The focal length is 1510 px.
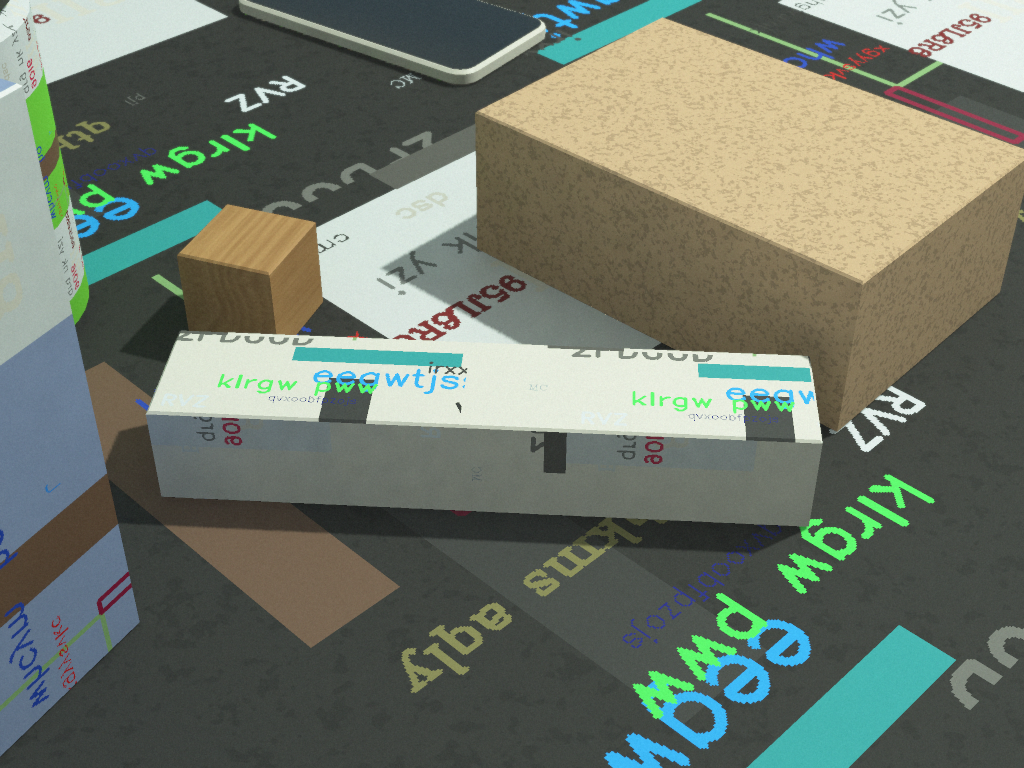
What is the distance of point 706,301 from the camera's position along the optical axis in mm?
533

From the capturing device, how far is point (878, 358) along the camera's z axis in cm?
51.8

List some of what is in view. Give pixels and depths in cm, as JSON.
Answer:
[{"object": "cube", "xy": [251, 273], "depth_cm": 53.3}]

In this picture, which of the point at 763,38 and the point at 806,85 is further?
the point at 763,38

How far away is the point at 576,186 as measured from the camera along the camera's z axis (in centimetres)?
55.2

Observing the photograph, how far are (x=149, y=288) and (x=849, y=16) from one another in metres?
0.40

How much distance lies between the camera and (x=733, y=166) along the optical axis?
538 mm

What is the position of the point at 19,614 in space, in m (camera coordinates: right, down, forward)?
(-0.130, 0.061, 0.398)

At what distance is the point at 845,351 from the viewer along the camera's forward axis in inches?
19.64

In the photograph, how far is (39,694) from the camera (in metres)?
0.42

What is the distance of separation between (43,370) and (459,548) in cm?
15.0

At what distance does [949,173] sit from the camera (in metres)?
0.53

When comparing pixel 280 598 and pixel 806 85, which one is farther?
pixel 806 85

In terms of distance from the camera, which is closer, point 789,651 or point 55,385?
point 55,385

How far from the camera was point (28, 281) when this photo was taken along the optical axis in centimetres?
36.2

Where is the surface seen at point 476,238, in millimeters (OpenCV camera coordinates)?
(-14, -59, 616)

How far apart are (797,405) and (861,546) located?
0.161 ft

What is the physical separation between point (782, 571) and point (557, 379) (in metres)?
0.09
